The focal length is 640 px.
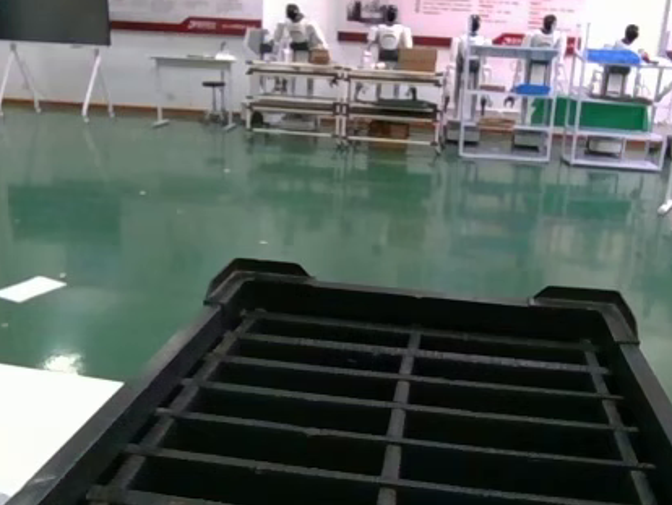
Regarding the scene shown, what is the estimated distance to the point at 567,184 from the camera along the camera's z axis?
5.05 meters

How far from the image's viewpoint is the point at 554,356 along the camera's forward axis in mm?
507

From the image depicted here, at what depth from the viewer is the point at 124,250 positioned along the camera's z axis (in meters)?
3.29

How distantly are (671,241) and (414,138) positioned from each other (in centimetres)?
277.4

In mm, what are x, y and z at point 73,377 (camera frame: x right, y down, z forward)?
(-281, 135, 701)

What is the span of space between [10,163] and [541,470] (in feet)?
17.52

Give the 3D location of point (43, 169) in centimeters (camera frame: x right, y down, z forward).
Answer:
(-216.8, -61.5, 483.8)

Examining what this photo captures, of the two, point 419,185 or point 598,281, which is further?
point 419,185

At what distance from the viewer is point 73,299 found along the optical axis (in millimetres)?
2714

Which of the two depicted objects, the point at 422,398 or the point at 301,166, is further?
the point at 301,166

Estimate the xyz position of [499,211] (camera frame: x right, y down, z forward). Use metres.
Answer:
(1.088, -0.270, 4.183)

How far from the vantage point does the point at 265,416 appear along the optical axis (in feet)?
1.41

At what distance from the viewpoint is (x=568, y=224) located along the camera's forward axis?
397.2 cm

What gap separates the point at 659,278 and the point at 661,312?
18.21 inches

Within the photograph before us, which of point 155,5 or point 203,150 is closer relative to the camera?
point 203,150

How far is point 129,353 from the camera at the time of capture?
2.29 metres

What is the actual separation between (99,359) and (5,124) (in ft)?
16.61

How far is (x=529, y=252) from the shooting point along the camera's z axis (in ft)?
11.30

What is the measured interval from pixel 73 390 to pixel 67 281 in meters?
2.39

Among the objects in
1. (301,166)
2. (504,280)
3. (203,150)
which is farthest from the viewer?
(203,150)

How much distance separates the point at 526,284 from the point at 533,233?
0.88 m

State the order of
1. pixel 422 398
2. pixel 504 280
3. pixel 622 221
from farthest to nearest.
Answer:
pixel 622 221, pixel 504 280, pixel 422 398

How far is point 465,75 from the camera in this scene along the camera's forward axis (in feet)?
18.67
